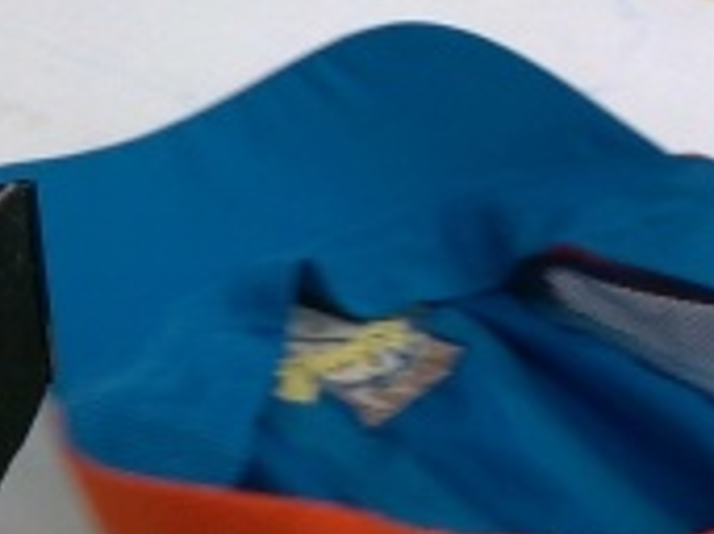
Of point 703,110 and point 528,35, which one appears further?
point 528,35

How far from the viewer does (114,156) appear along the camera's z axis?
0.256m

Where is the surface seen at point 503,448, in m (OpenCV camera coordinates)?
(0.030, 0.037, 0.194)

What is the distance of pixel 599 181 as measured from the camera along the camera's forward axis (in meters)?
0.217

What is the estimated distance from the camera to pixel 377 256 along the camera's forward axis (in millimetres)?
233

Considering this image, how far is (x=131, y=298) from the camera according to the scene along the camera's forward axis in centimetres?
21.8

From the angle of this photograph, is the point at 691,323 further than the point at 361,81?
No

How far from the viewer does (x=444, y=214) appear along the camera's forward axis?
0.768 feet

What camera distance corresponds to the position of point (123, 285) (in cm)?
22.0

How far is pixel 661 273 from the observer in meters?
0.204

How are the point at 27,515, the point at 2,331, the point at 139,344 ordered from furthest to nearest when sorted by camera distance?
the point at 139,344, the point at 27,515, the point at 2,331

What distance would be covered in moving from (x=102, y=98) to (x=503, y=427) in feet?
0.559

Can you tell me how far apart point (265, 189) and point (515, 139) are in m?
0.069

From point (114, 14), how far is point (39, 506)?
8.24 inches

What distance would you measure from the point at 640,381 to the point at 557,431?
2.1cm

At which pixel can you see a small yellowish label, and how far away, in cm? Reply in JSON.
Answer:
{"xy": [369, 365], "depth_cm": 21.4}

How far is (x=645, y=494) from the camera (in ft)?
0.613

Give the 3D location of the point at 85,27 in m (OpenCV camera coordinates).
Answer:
(-0.099, -0.088, 0.322)
